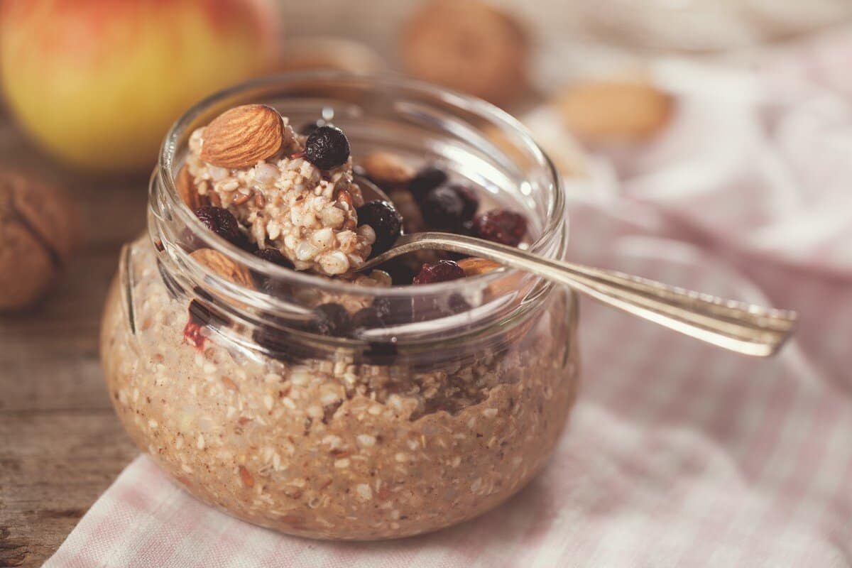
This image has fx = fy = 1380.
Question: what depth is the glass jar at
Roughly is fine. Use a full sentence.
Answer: In camera coordinates, the glass jar has a depth of 24 cm.

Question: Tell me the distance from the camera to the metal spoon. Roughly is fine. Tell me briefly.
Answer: The metal spoon sits 24 cm from the camera.

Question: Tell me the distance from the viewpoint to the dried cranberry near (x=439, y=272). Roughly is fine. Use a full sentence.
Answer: Relative to the camera, the dried cranberry near (x=439, y=272) sits at a depth of 25 cm.

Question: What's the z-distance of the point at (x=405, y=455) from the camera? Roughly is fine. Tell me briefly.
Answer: The depth of the point at (x=405, y=455) is 25 cm.

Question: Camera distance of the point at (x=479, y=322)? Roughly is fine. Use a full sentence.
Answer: The range from the camera to the point at (x=479, y=322) is 25 cm.

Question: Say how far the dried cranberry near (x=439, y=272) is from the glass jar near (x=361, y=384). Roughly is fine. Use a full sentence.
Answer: A string stretched from the dried cranberry near (x=439, y=272) to the glass jar near (x=361, y=384) would measure 3 cm.

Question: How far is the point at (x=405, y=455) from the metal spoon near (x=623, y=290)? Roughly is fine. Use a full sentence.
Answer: distance from the point at (x=405, y=455) to the metal spoon near (x=623, y=290) is roughly 5 cm

